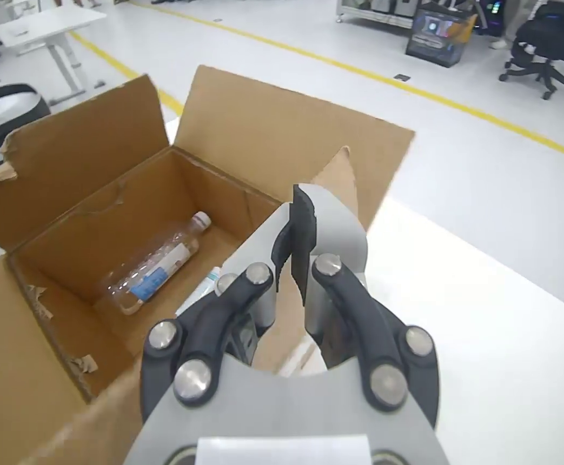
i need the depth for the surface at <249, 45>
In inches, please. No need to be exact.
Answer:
102 inches
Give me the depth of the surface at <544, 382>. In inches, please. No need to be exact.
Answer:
12 inches
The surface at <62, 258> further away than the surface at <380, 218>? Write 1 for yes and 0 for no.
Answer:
0
